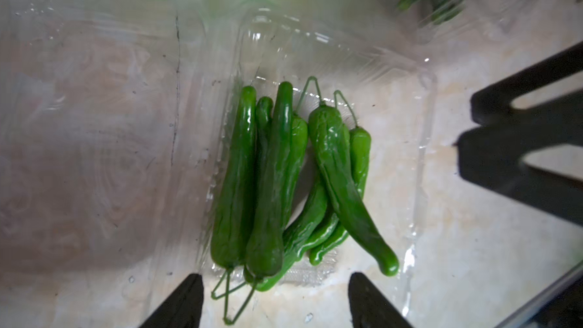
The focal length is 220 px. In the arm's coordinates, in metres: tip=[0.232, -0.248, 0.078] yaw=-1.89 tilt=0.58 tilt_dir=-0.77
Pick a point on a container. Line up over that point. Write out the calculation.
Container: at (441, 9)
Where the gripper would land: (264, 269)
Error right in the picture ~ 0.175 m
Error up in the picture ~ 0.184 m
Picture right, in the arm's axes = (cos(yaw), sin(yaw)) = (cos(-1.89), sin(-1.89)) = (-0.314, -0.949)
Picture up, in the arm's axes = (-sin(yaw), cos(yaw)) = (0.949, -0.314)
Move = error right * picture right + error up * picture up = 0.175 * (-0.314, -0.949) + 0.184 * (0.949, -0.314) = (0.120, -0.224) m
Target = tip + move = (0.232, -0.248) + (0.120, -0.224) = (0.352, -0.472) m
Length of the move = sqrt(0.120**2 + (-0.224)**2) = 0.254 m
Lined up before moving (within 0.02 m)? 0.254 >= 0.02, so no
